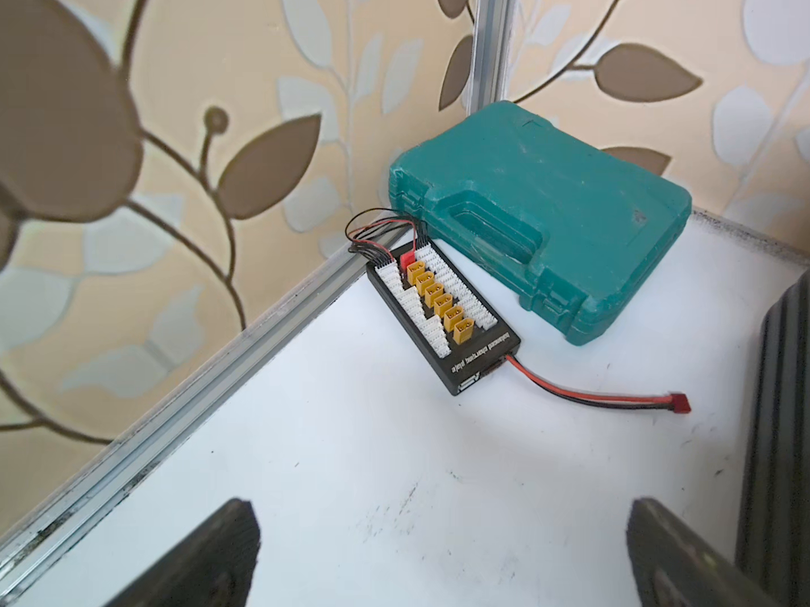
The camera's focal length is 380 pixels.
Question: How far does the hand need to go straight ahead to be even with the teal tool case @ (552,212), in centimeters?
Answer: 26.8

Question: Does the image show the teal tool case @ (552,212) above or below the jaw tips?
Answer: above

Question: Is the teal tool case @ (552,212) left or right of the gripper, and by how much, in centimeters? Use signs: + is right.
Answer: 9.7

